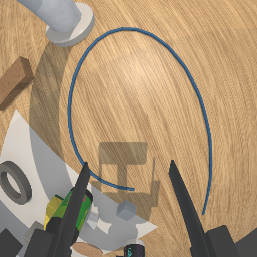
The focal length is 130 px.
### Estimate how far from the lens the coaster at (87, 249) is. (in mm)
The coaster at (87, 249) appears at a camera distance of 259 mm.

### What's the distance between the coaster at (87, 249) and the box at (14, 80) in mm?
The direct distance between the coaster at (87, 249) and the box at (14, 80) works out to 451 mm.

### How far does the box at (14, 80) lie from the point of view of this shot in mm?
The z-distance from the camera to the box at (14, 80) is 166 mm.

### Find the depth of the cube at (126, 210). (in mm)
Seen from the camera, the cube at (126, 210) lies at a depth of 198 mm.

### Which of the spot at (0, 183) or the spot at (218, 70) is the shorter distance from the camera?
Of the two, the spot at (0, 183) and the spot at (218, 70), the one nearest the camera is the spot at (218, 70).

